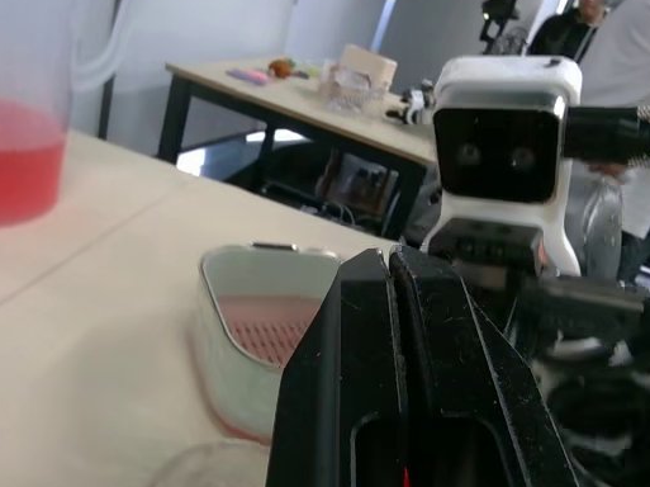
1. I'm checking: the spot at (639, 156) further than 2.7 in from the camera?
Yes.
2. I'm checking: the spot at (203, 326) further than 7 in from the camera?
Yes.
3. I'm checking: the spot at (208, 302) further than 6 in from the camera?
Yes.
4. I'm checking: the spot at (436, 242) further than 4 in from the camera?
Yes.
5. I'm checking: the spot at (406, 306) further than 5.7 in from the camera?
No.
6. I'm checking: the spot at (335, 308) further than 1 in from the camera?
Yes.
